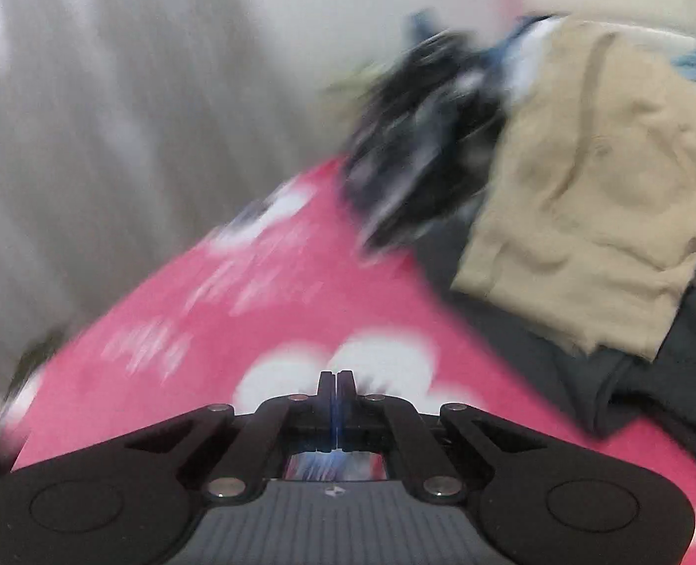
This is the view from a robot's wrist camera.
Pixel (104, 6) closer than 60cm to the lens?
Answer:
Nope
Need depth of the beige garment near (601, 210) from the camera.
Answer:
27.0cm
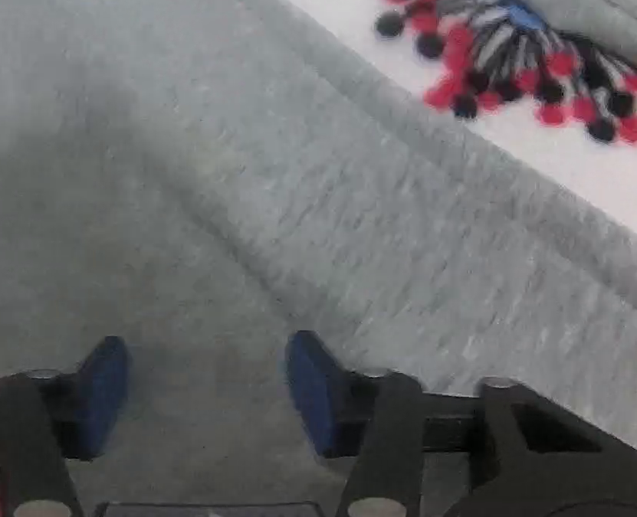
Pixel (44, 464) closer than 8cm to the lens?
Answer:
Yep
Need depth of pixel (544, 427) from the camera.
Answer:
8.4cm
